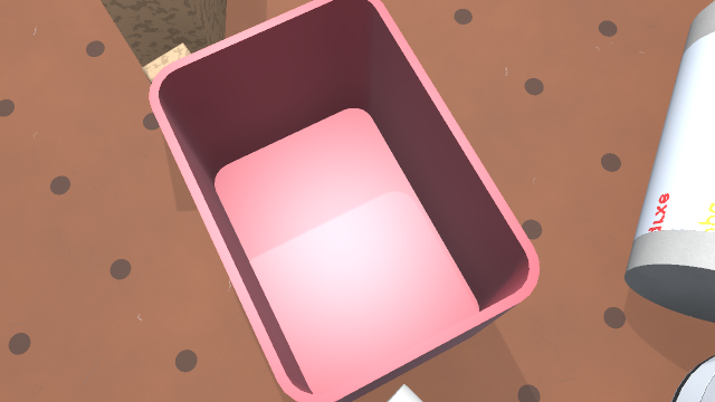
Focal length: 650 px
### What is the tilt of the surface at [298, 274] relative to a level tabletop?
Around 0°

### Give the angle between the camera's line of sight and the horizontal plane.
Around 72°

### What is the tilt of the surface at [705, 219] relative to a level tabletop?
Around 38°

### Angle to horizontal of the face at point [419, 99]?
Around 90°

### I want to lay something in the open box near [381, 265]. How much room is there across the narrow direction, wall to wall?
Around 9 centimeters

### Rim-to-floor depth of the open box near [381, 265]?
Around 9 centimeters

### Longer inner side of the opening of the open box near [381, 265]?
Around 13 centimeters

